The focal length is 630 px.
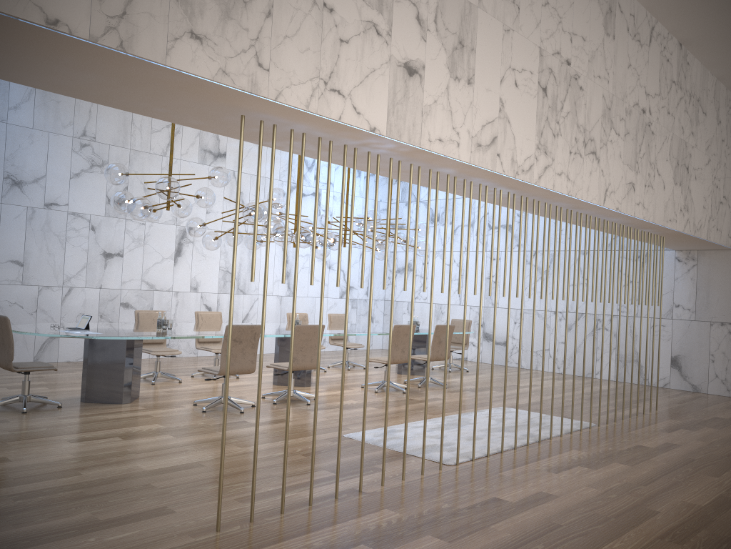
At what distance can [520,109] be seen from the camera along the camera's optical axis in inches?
218

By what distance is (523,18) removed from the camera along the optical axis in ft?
18.2

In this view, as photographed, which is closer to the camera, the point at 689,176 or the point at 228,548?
the point at 228,548

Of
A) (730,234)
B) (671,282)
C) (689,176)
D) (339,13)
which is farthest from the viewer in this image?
(671,282)

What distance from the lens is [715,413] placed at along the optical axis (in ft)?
29.3

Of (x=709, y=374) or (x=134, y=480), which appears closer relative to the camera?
(x=134, y=480)

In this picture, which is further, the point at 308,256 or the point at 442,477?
the point at 308,256

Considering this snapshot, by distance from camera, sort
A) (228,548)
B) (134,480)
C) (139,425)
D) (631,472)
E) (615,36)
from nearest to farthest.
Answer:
(228,548)
(134,480)
(631,472)
(139,425)
(615,36)

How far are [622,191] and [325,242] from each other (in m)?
4.37

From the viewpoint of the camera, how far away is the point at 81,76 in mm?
3352

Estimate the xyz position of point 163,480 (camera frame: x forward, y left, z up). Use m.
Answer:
(4.58, 1.46, -1.49)

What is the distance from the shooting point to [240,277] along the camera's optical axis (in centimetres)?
1304

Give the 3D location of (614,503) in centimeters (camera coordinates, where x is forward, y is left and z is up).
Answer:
(463, -182, -167)

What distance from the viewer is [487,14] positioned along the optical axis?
16.8 ft

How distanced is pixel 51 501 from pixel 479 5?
473cm

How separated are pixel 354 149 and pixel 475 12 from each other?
161 cm

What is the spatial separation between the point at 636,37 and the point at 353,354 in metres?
9.02

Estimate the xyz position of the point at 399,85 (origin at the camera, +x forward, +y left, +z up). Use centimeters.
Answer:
(437, -23, 130)

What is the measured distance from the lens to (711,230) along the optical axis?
31.7ft

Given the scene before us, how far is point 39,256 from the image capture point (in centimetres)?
1023

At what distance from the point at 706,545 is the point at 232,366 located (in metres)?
4.91

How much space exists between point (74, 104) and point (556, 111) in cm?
818

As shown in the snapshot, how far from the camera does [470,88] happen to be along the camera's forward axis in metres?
4.98
